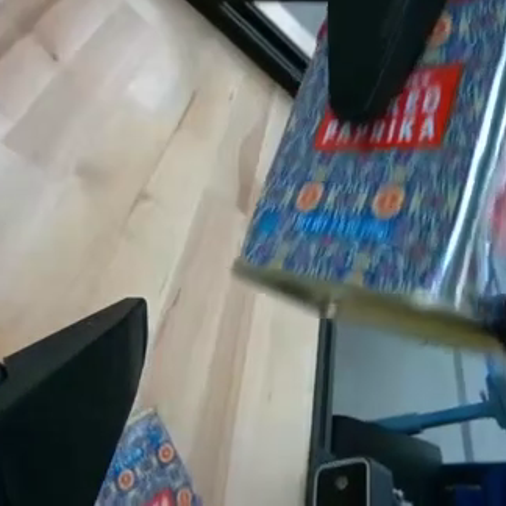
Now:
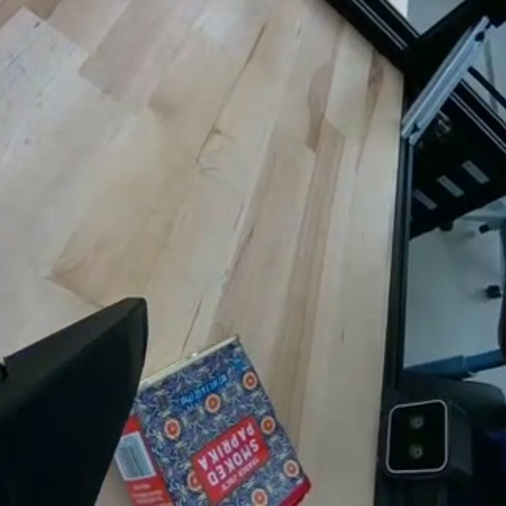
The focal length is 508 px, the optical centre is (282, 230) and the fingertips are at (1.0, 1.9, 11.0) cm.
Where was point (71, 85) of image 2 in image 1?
out of view
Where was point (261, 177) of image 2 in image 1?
[189, 239]
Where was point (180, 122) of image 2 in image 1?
[106, 188]
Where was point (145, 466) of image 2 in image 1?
out of view
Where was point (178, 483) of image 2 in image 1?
out of view
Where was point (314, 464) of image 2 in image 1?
out of view
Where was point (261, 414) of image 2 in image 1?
[177, 486]
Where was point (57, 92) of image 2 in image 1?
out of view
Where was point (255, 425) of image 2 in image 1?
[171, 498]
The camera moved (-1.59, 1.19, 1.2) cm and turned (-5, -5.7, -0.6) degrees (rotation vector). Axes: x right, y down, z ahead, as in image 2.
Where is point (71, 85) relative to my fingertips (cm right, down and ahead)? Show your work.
Same point in image 1: out of view, so can't triangulate
Estimated depth ~ 29.3 cm
Right of the camera = (x - centre x) * depth / focal length = (71 - 282) * 29.3 / 508 = -12.2 cm
Down from the camera = (y - centre y) * depth / focal length = (85 - 230) * 29.3 / 508 = -8.4 cm
Offset = (right, down, depth) - fingertips = (-12.2, -8.4, 29.3) - (1.0, 1.9, 11.0) = (-13.2, -10.3, 18.3) cm
Would the fingertips close on that exact spot? no
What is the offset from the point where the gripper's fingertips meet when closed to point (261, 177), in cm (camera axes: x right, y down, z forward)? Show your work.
Same point in image 1: (189, 239)
Lens distortion: small
Corrected for the turn = (189, 239) rotated by (5, 5.7, 0.6) degrees = (240, 194)
Parallax in x = 240 - 261 = -21 px
Pixels from centre = 240 - 282 = -42 px
Depth = (focal length * move right - pixels from centre * move ahead) / parallax = (508 * (-1.59) - (-42) * 1.2) / (-21) = (-807.72 - (-50.4)) / (-21) = -757.32 / (-21) = 36.1 cm
Right of the camera = (x - centre x) * depth / focal length = (261 - 282) * 36.1 / 508 = -1.5 cm
Down from the camera = (y - centre y) * depth / focal length = (177 - 230) * 36.1 / 508 = -3.8 cm
Offset = (right, down, depth) - fingertips = (-1.5, -3.8, 36.1) - (1.0, 1.9, 11.0) = (-2.5, -5.7, 25.1) cm
Would the fingertips close on that exact spot? no
